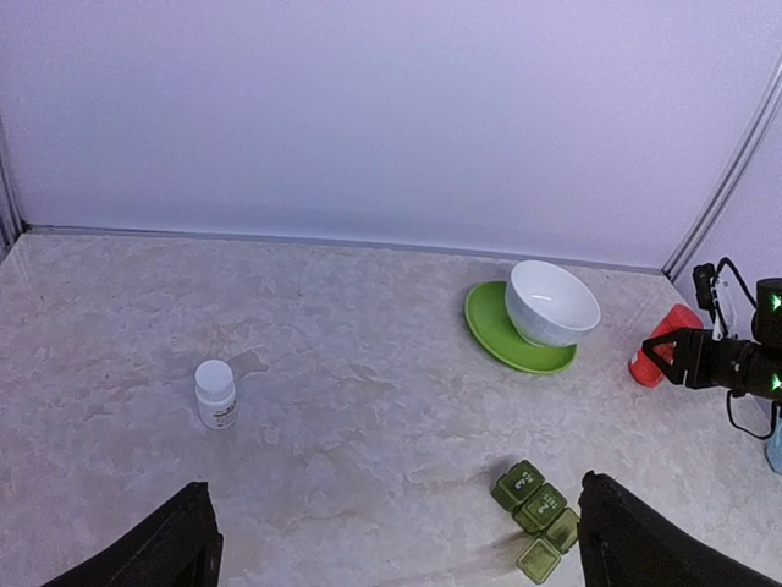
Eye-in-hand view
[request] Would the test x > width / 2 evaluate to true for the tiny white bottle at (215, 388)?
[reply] No.
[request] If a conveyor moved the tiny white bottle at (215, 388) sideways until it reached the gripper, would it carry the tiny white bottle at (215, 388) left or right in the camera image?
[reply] Right.
